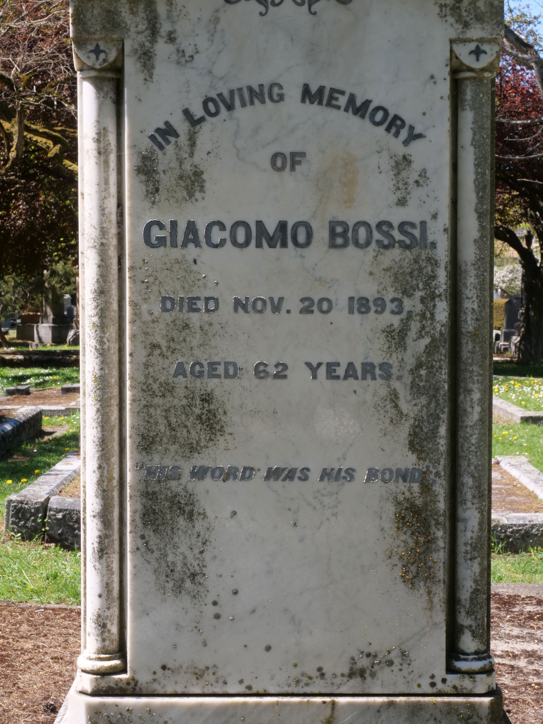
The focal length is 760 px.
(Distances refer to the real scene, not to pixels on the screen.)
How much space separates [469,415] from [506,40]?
11540mm

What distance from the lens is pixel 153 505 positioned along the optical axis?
2512 millimetres

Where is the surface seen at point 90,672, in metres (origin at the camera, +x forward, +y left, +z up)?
(2.50, 0.59, -1.02)

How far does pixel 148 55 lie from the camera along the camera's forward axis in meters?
2.47

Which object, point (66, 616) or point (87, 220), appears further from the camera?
point (66, 616)

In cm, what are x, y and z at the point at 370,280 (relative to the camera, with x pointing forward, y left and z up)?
(251, -33, 27)

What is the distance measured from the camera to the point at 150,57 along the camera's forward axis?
2.47m

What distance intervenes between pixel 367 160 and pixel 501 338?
98.6 ft

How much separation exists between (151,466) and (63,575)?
8.15ft

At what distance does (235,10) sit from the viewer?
8.17 ft

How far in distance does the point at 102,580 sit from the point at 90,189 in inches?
51.2

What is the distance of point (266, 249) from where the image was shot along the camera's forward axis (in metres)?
2.51

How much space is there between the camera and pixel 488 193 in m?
2.53

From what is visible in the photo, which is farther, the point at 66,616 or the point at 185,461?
the point at 66,616

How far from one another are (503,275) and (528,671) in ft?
147

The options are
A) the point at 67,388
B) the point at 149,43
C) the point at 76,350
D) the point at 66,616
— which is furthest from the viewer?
the point at 76,350

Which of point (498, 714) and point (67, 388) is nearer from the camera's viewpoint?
point (498, 714)

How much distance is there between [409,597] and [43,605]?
2479mm

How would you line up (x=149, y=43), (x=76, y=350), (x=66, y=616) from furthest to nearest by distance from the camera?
1. (x=76, y=350)
2. (x=66, y=616)
3. (x=149, y=43)

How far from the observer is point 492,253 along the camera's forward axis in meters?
2.56

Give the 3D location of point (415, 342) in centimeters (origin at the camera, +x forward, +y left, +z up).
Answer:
(251, -48, 6)

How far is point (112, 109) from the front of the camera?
2.50m

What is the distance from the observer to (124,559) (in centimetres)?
255
